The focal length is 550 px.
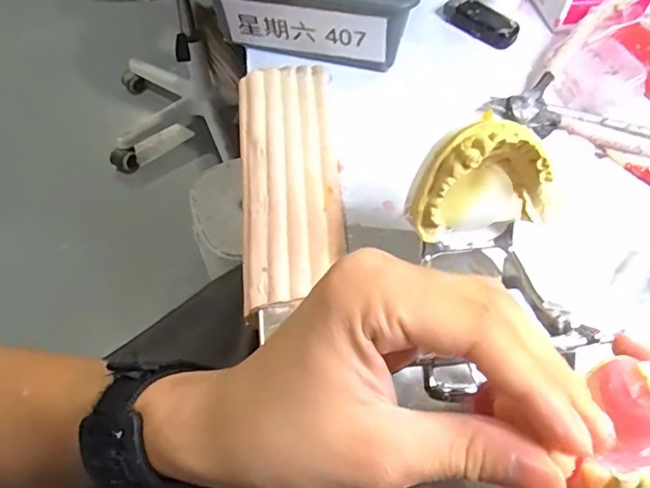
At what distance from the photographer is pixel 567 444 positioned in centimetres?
15.5

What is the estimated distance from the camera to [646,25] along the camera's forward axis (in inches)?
16.65

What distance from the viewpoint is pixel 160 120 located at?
1.370 meters

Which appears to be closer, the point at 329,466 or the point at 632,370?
the point at 329,466

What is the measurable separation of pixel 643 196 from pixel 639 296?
0.066 metres

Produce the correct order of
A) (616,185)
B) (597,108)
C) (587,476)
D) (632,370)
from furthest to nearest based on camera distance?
(597,108), (616,185), (632,370), (587,476)

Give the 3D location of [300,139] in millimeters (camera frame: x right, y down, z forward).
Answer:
(-16, -69, 363)

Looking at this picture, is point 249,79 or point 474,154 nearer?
point 474,154

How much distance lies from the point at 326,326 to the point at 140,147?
4.465 ft

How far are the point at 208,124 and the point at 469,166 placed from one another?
1.378 m

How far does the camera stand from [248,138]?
0.366 metres

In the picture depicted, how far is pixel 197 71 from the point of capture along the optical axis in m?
1.379

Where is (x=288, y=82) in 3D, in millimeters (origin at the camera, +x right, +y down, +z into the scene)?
(-26, -117, 395)

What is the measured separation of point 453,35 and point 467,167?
24.9 centimetres

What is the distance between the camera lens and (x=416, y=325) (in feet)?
0.523

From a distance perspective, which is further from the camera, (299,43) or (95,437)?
(299,43)

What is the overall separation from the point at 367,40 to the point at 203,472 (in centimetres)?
30.3

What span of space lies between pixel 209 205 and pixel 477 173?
2.874 feet

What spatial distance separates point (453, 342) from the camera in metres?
0.158

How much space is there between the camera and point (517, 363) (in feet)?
0.511

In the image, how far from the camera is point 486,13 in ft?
1.395

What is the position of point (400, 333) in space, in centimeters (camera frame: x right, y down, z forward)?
(2.2, 2.6, 16.2)

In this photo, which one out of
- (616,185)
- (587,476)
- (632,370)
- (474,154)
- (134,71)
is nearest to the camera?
(587,476)
